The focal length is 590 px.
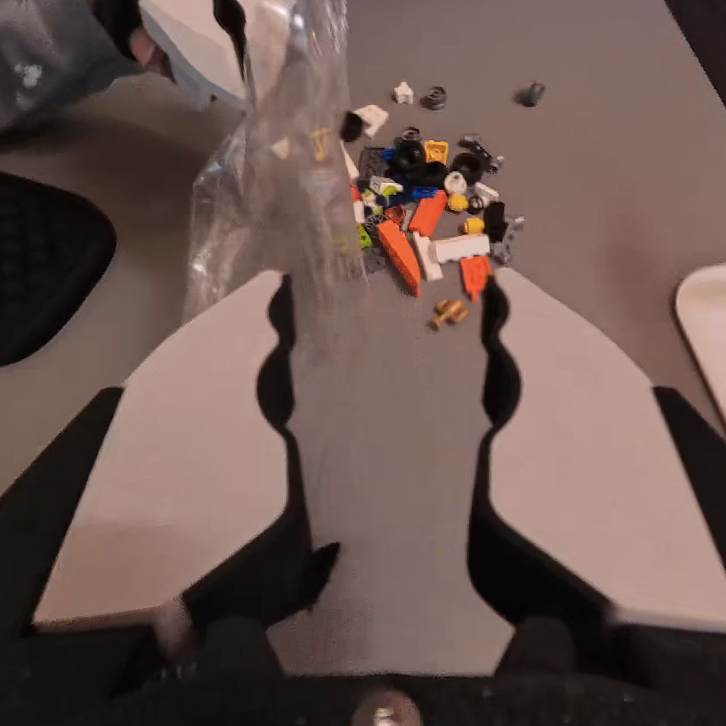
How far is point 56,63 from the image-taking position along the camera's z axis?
33.6 centimetres

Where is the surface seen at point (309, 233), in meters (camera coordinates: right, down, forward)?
(-0.014, -0.035, 0.156)

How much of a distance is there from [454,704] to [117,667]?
1.29 inches

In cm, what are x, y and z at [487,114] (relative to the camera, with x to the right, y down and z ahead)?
(8.9, -17.9, 40.2)

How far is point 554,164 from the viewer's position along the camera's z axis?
375mm

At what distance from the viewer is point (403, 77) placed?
16.86 inches

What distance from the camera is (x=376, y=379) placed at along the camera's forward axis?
0.318m

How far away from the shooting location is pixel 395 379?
0.316m

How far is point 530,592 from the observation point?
0.071m

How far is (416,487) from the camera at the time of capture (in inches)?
11.38

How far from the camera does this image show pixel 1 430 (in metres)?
0.328

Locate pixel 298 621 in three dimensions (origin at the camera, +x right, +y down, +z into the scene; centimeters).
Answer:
(-2.7, 11.1, 26.8)

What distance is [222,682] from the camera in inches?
2.21
